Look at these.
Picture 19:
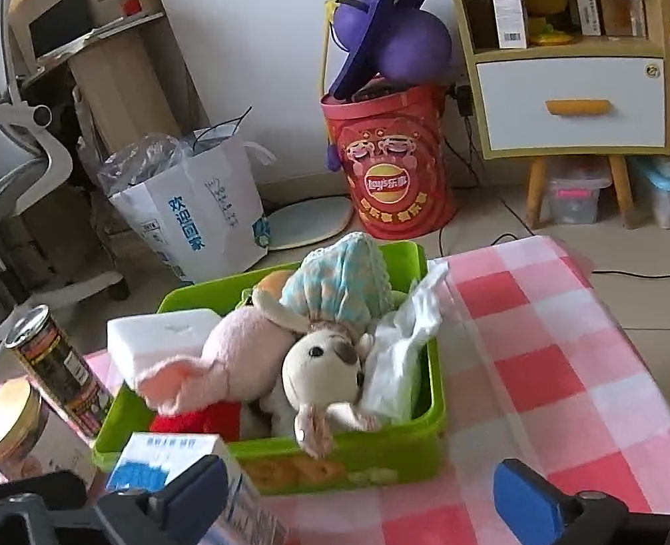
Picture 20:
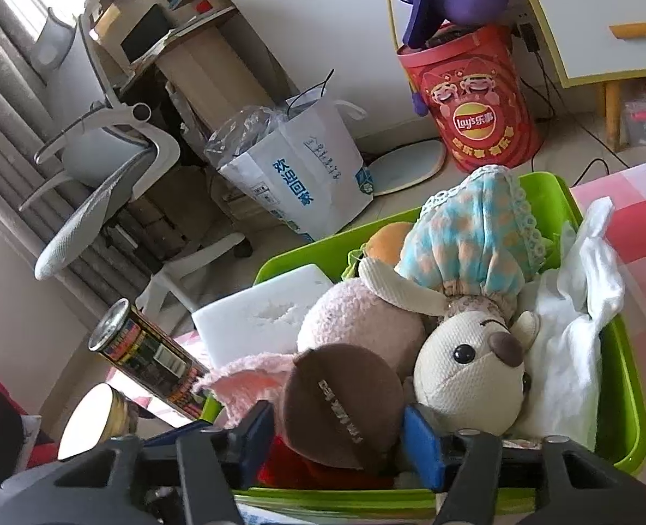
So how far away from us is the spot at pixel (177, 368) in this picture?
0.323 m

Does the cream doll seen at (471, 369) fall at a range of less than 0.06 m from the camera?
No

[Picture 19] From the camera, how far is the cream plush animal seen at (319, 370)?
0.288 m

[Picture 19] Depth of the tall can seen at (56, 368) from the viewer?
0.388 m

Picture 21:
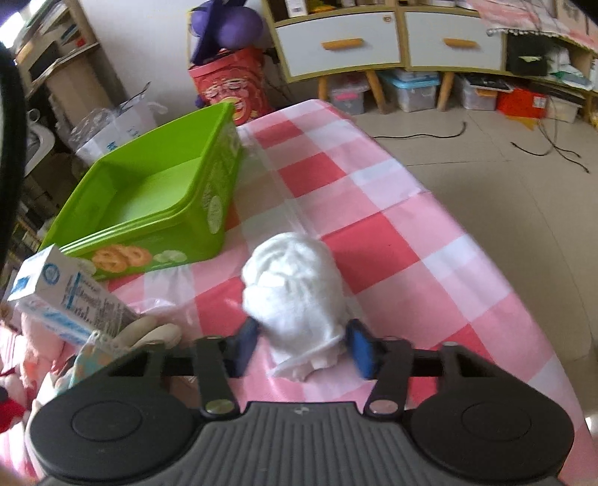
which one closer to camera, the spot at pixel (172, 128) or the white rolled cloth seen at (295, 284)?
The white rolled cloth seen at (295, 284)

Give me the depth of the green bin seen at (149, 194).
0.329 m

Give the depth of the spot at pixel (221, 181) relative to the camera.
0.248 m

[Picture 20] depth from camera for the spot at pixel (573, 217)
0.197 m

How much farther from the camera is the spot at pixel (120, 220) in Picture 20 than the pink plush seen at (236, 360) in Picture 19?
0.886 m

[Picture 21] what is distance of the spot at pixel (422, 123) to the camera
0.807 m

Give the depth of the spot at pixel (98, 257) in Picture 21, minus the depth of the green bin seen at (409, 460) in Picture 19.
-0.066 m

